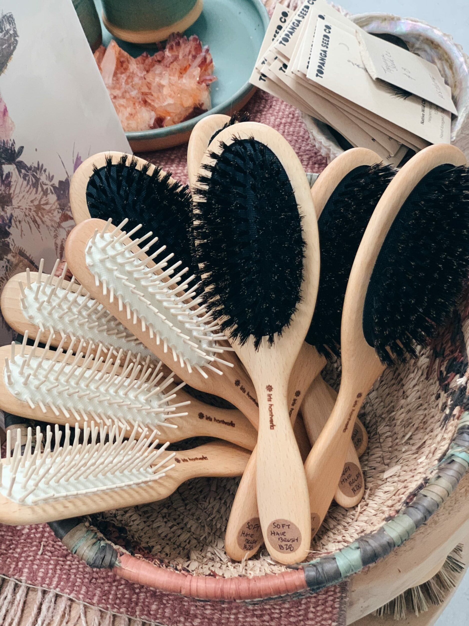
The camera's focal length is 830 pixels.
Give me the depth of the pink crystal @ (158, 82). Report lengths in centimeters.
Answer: 61.2cm.
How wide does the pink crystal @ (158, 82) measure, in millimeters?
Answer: My estimate is 68mm.
